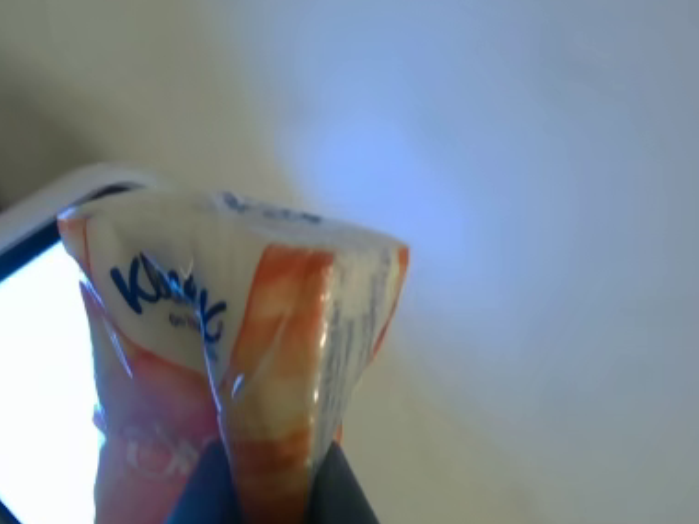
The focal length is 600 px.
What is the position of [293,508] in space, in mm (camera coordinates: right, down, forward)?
(-8, 33, 79)

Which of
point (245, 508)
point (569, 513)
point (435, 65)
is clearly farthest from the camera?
point (569, 513)

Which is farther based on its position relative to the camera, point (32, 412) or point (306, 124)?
point (306, 124)

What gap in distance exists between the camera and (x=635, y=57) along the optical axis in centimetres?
17.0

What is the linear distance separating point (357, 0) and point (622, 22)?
0.072 metres

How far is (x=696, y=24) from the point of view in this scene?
0.164 m

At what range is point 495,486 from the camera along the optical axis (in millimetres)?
235

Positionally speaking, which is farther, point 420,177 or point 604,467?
point 604,467

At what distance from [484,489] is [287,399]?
0.602 feet

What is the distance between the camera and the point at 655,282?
19.2cm

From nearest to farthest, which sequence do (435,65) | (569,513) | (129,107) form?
(435,65)
(129,107)
(569,513)

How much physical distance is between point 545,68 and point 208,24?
10.4 centimetres

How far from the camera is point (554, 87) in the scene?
0.579 feet

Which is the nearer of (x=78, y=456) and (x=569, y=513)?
(x=78, y=456)

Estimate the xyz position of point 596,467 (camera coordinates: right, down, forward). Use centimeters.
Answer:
(8.5, 7.2, 22.2)

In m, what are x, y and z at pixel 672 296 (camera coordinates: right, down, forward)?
(0.096, 0.010, 0.193)

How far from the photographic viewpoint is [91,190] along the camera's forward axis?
14.7 cm

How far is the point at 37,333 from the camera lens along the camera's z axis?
0.429 ft

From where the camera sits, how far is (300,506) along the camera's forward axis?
7.9 centimetres

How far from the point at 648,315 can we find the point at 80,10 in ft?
0.697

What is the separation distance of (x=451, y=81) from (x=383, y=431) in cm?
13.3

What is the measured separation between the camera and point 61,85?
209 mm

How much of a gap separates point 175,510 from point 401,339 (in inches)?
6.12
